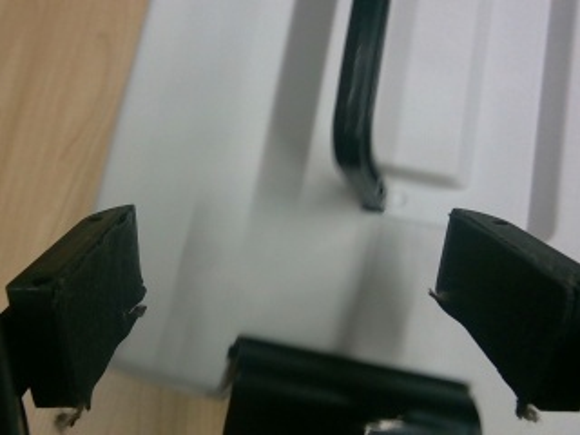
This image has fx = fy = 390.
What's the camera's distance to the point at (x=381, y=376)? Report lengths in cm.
The depth is 11 cm.
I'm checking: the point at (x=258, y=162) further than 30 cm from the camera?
nope
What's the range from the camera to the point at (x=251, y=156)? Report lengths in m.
0.13 m from the camera.
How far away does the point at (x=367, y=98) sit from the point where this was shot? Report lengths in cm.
9 cm, roughly.
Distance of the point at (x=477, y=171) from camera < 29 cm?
yep
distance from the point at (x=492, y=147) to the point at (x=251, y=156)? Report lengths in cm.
About 8 cm.
